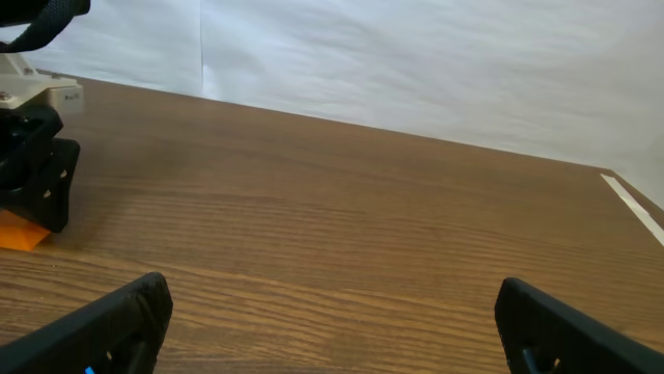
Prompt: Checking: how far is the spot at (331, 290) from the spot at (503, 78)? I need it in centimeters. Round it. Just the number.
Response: 48

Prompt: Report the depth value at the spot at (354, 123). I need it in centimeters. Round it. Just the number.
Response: 62

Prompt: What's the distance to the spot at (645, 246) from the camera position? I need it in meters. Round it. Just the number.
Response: 0.46

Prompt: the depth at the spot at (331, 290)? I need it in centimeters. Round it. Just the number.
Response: 31

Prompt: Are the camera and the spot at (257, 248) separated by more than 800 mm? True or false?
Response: False.

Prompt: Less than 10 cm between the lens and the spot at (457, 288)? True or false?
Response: False.

